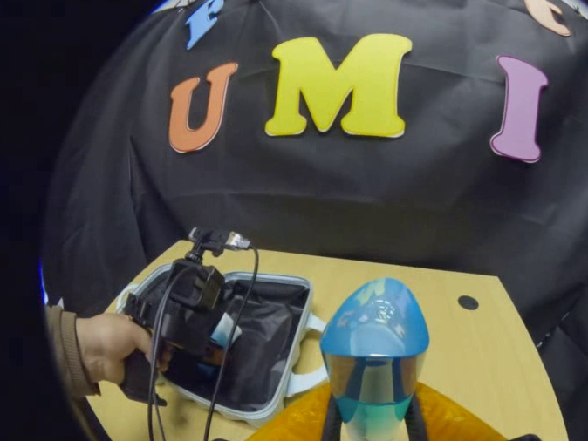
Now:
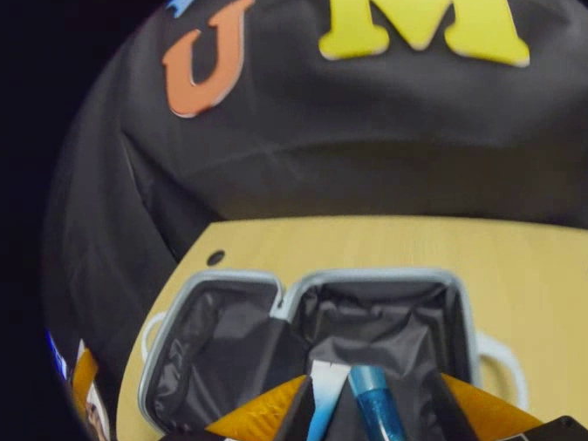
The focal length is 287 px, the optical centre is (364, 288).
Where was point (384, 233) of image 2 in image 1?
[290, 263]
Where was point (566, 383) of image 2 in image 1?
hidden
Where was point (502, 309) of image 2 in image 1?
hidden
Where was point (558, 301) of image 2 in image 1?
hidden
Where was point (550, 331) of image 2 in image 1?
hidden
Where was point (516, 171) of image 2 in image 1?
[403, 224]
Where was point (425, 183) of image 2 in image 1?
[329, 230]
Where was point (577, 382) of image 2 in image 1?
hidden
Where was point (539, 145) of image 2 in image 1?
[422, 203]
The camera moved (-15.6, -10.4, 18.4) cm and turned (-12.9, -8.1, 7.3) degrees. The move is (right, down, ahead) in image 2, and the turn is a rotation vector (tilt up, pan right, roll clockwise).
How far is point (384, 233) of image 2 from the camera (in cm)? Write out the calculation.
Same point in image 1: (290, 263)
Lens distortion: too large to triangulate
Depth by eye ≈ 58.1 cm
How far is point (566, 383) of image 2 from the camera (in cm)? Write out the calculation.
Same point in image 1: hidden, so can't triangulate
Depth by eye ≈ 31.0 cm
